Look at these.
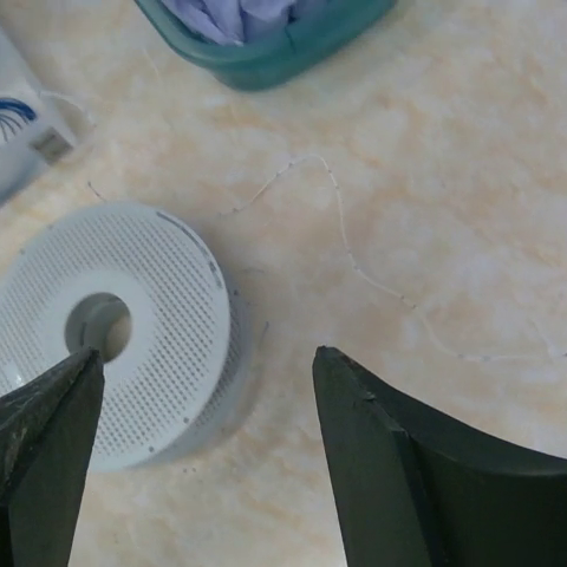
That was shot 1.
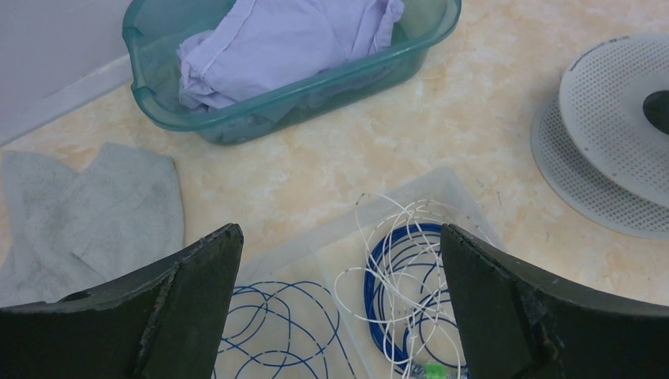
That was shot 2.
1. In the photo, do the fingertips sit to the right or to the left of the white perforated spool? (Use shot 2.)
left
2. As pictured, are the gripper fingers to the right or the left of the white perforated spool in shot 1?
right
